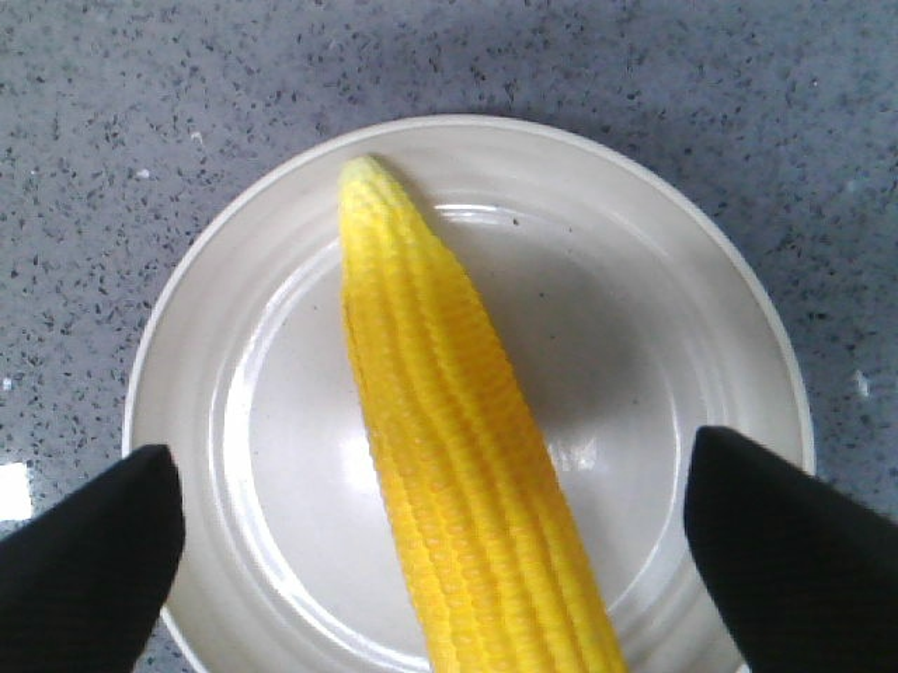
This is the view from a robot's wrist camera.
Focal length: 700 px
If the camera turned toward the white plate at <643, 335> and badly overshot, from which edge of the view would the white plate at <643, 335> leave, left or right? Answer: left
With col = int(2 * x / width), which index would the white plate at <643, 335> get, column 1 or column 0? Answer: column 1
